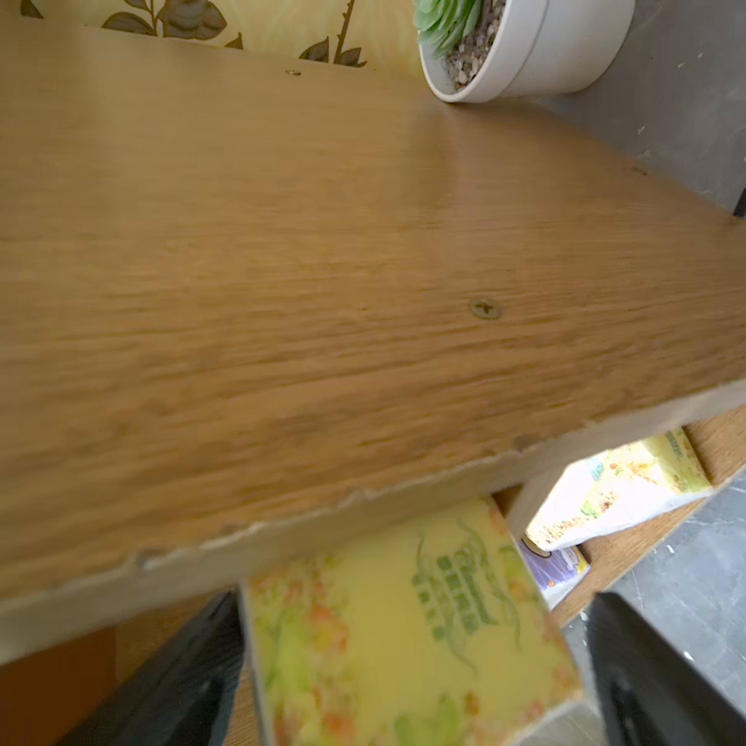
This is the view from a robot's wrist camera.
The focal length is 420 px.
**Find the left/right offset of the small succulent pot at (498, 48) relative to the tips of the gripper. I need it in centimetres.**
About 3.9 centimetres to the right.

**The yellow tissue pack at (406, 643): nearer than 2 centimetres to the end effector's fingertips?**
nope

**Determine the axial distance between the fingertips and the small succulent pot at (498, 48). I need it in centimetres.**
17.5 centimetres along the approach axis.

**Determine, in the wrist camera frame, whether the TCP must shift up or down to point straight at the small succulent pot at (498, 48).**
Should be up.

